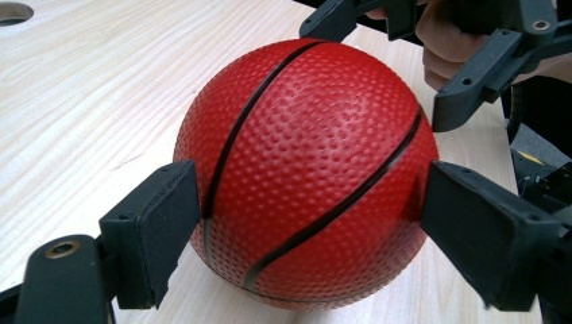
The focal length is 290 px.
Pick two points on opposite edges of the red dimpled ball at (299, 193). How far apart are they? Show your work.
Actual size: about 9.6 cm
Edges: (283, 307), (322, 43)
Apparent size = sqrt((322 - 283)^2 + (307 - 43)^2) = 267 px
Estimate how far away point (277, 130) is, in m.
0.087
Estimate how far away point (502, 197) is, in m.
0.069
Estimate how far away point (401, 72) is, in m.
0.352
